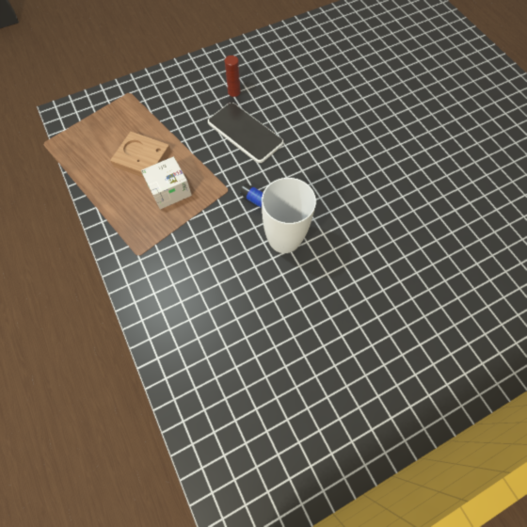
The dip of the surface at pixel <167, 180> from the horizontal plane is 0°.
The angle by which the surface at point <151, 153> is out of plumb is 89°.
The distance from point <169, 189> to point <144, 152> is 123 millimeters.
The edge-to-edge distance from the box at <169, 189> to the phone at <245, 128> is 124 millimeters.
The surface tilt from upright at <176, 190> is 1°.
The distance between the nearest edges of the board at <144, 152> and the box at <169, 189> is 7 millimeters.
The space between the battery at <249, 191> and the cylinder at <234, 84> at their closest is 238 millimeters.
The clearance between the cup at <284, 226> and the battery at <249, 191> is 40 millimeters.
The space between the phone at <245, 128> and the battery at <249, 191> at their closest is 63 millimeters.
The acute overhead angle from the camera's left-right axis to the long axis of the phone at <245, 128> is 44°.
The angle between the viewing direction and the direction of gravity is 23°.
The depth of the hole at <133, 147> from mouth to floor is 7 millimeters.
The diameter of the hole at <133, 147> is 39 millimeters.
